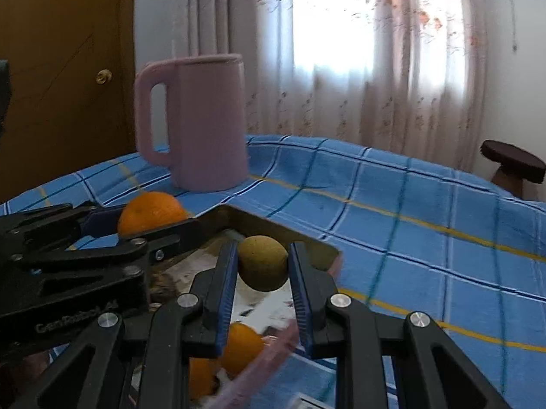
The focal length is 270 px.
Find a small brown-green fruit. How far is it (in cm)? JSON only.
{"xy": [261, 262], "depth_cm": 11.9}
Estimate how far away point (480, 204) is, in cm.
27.8
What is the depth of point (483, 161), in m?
1.678
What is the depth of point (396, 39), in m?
1.109
